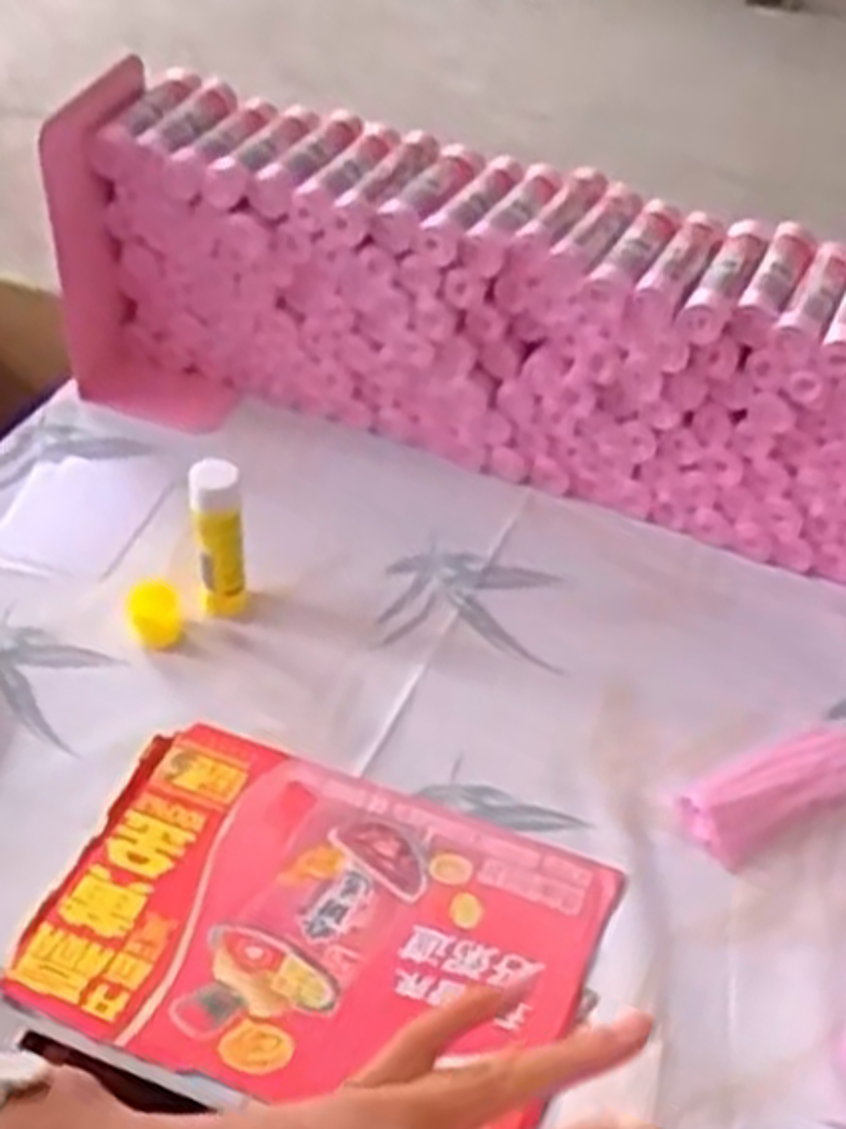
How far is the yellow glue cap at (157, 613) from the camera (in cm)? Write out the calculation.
Opposite edges: (153, 577), (153, 650)
Real span ~ 4.6 cm
Span in the image = 650 - 577 = 73 px
Focal length ~ 1470 px
Distance = focal length * real span / span in the image = 1470 * 4.6 / 73 = 92.6 cm
